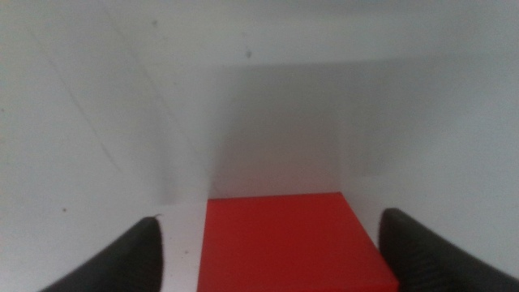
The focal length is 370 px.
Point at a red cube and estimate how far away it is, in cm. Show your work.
Location: (292, 244)
Endpoints: (203, 242), (371, 242)
Apparent span = 371 - 203 = 168 px
Physical span ~ 5.3 cm
Depth = focal length * physical span / apparent span = 370 * 5.3 / 168 = 11.7 cm
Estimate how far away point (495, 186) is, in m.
0.153
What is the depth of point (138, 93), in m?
0.124
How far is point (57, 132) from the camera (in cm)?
12.5
